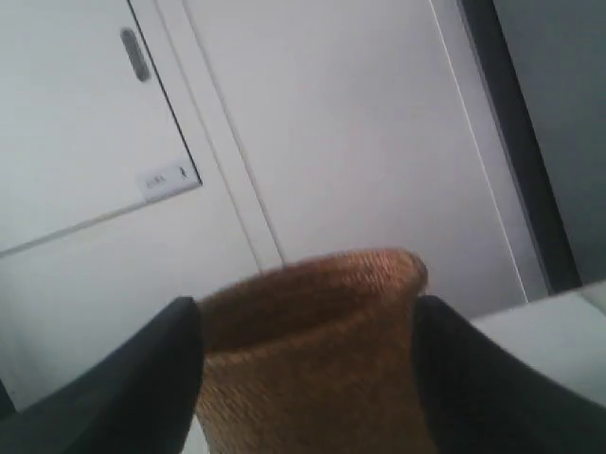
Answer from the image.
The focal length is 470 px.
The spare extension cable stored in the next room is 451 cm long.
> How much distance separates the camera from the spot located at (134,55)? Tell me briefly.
1166 mm, roughly.
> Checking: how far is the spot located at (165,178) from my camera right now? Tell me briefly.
Its depth is about 1224 mm.
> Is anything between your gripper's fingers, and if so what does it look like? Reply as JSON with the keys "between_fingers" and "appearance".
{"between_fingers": true, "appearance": "brown, open-topped, with a curved rim"}
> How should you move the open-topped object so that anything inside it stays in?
Keep it upright and move slowly.
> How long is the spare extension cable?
451 cm
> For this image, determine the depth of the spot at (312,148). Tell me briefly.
1180 mm, roughly.
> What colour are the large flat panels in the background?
The large flat panels are a pale grey-white.
